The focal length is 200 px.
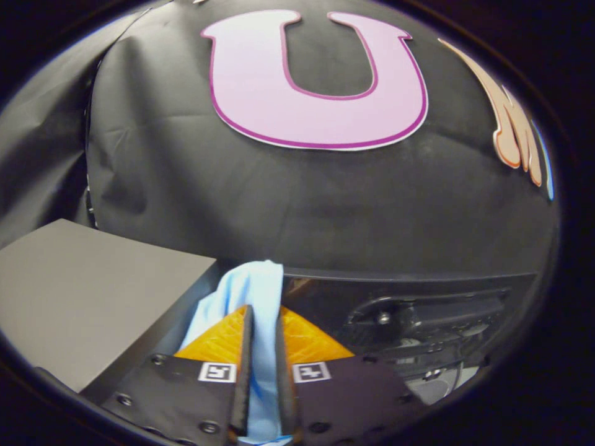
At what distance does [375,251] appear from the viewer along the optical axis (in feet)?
0.859

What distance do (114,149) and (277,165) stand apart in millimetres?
289

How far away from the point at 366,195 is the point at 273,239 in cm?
13.8

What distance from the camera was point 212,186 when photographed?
24.8 centimetres

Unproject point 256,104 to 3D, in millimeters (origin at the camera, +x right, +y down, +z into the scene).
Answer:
(-42, -163, 199)

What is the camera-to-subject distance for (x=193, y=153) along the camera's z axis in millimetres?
230

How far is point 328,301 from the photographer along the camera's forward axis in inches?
5.04

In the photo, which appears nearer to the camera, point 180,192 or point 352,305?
point 352,305

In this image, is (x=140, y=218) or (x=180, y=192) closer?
(x=180, y=192)

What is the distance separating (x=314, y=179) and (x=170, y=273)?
0.615 feet

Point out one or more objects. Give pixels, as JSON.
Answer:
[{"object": "light blue cloth", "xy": [246, 291]}]

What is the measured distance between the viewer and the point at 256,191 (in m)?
0.246

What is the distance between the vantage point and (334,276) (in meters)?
0.123

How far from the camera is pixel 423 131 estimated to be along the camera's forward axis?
18.6cm

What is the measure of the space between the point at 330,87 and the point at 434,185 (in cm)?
18.2

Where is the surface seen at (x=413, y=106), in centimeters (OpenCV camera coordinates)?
(14.4, -15.7, 17.0)

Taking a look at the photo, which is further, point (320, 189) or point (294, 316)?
point (320, 189)

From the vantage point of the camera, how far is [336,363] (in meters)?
0.062
